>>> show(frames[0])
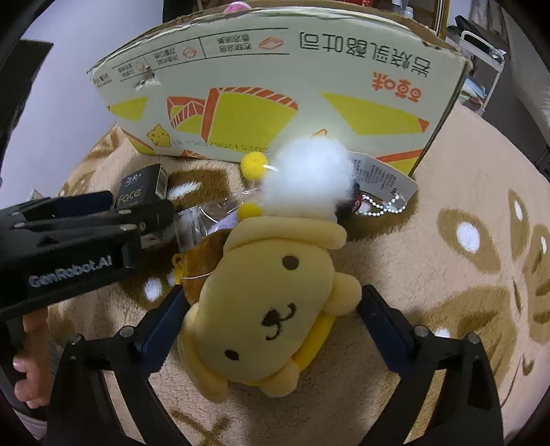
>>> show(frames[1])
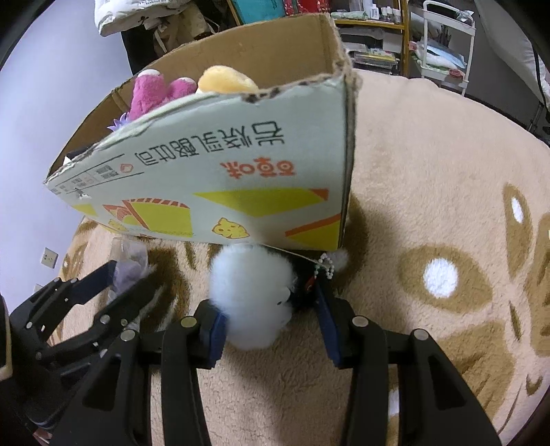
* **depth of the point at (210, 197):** 90 millimetres
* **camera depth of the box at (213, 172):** 73 millimetres
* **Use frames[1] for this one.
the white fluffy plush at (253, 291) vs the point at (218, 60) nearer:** the white fluffy plush at (253, 291)
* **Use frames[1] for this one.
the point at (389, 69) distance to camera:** 621 millimetres
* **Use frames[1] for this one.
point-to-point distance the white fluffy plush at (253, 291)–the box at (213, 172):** 51 millimetres
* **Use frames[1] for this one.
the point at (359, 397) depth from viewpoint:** 40 millimetres
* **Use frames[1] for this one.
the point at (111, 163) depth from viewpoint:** 69 millimetres
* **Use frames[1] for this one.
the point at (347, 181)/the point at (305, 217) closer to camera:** the point at (347, 181)
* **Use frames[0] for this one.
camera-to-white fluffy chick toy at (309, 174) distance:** 97 millimetres
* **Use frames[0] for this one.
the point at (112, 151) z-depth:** 222 millimetres
